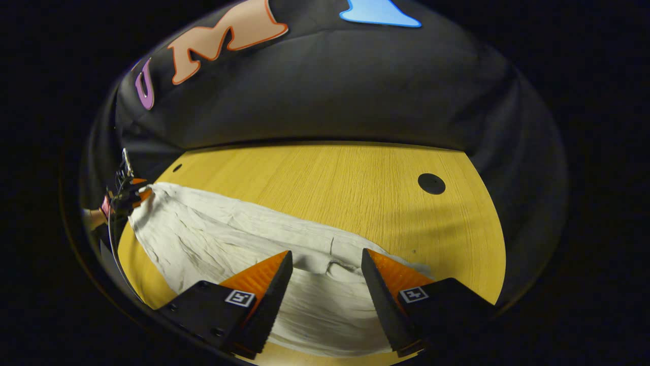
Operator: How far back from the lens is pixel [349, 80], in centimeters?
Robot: approx. 24.9 centimeters
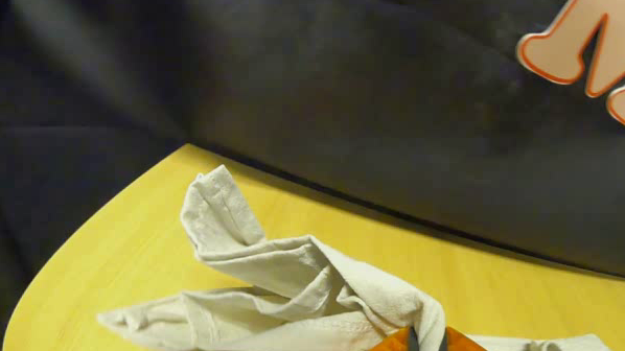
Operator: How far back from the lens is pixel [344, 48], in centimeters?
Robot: approx. 39.8 centimeters
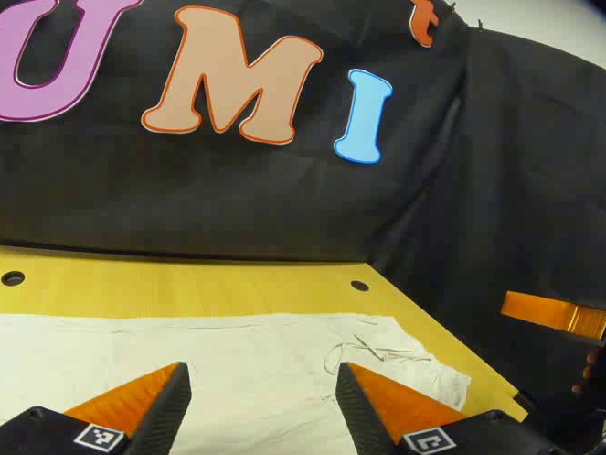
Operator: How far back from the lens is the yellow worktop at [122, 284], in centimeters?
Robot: approx. 48.6 centimeters
